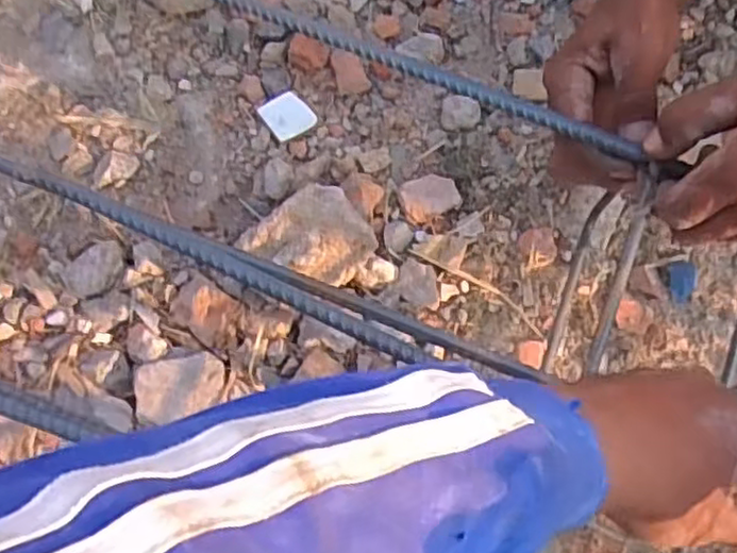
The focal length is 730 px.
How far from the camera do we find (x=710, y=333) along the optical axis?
0.538m

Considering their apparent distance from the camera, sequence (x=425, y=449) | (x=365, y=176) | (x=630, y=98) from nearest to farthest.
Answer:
1. (x=425, y=449)
2. (x=630, y=98)
3. (x=365, y=176)

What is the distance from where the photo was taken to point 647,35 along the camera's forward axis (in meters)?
0.407

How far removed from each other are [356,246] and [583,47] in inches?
7.78

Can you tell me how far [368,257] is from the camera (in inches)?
20.79

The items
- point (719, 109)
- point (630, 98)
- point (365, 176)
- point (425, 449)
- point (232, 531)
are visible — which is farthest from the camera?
point (365, 176)

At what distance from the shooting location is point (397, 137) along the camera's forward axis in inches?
22.62

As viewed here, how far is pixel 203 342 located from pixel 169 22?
26.8 cm

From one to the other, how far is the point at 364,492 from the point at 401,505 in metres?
0.014

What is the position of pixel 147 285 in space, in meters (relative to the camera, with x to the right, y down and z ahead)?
(-0.166, 0.007, 0.546)

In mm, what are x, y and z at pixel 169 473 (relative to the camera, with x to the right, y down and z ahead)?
(-42, 41, 152)

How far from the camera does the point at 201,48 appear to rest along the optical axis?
23.34 inches

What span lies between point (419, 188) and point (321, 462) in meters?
0.397

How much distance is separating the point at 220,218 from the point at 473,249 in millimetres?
198

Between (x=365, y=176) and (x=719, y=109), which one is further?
(x=365, y=176)

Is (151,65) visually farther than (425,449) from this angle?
Yes

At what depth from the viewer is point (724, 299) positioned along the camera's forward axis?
542 millimetres

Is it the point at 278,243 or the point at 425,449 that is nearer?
the point at 425,449

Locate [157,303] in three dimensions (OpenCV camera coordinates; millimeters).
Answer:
(-158, 20, 545)

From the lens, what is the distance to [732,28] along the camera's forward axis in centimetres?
59.3

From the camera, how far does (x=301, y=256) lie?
49.8 centimetres

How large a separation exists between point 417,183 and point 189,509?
0.428 metres

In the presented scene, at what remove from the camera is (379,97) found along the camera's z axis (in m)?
0.582
